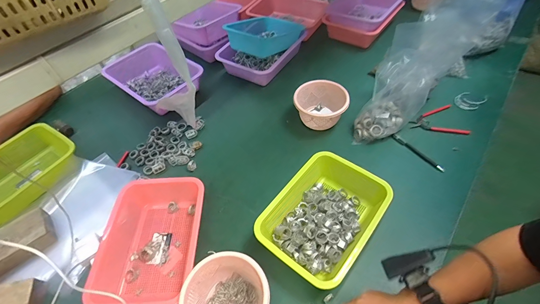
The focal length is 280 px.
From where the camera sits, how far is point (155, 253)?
0.593 metres

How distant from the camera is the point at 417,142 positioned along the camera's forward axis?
2.382 feet

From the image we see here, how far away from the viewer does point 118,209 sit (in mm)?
605

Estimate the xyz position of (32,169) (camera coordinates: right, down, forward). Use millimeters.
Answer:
(-657, 48, 762)

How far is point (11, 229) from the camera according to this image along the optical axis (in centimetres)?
60.5

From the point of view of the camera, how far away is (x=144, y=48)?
0.953 m

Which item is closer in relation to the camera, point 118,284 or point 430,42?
point 118,284

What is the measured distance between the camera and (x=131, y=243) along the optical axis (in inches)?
24.13

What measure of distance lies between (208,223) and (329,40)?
0.807 metres

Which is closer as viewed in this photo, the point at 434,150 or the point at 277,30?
the point at 434,150

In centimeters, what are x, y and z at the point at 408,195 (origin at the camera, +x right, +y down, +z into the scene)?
(35.7, 11.2, 71.0)

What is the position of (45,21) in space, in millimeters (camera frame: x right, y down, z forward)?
(-198, -115, 242)

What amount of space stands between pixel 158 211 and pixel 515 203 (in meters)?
1.474

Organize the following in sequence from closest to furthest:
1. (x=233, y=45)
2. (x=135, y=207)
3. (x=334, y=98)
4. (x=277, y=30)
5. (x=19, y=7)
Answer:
(x=19, y=7) < (x=135, y=207) < (x=334, y=98) < (x=233, y=45) < (x=277, y=30)

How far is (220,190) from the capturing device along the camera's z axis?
0.685m

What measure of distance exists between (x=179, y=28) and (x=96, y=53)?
698 mm

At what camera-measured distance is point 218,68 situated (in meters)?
1.007

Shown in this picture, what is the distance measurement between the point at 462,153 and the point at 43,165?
1.138 m

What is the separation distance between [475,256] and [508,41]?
42.49 inches

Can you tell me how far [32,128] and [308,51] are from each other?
95.5 cm

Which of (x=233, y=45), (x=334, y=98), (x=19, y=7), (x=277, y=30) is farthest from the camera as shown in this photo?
(x=277, y=30)

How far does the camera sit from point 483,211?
125.5 cm

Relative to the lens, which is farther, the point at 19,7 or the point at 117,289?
the point at 117,289
